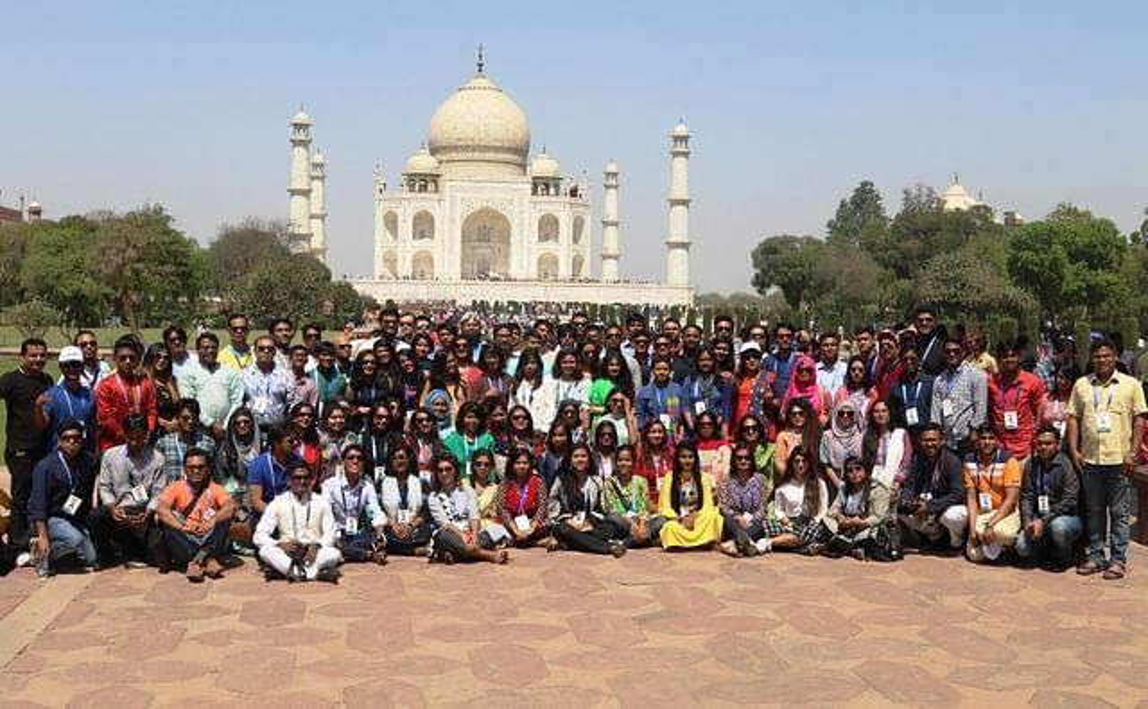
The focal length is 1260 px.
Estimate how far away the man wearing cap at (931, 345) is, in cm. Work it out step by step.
Endpoints: (927, 307), (933, 375)
Actual span ~ 37.7 cm
Apparent span = sqrt((933 - 927)**2 + (375 - 307)**2) = 68 px
Depth = focal length * actual span / apparent span = 1260 * 37.7 / 68 = 698.6 cm
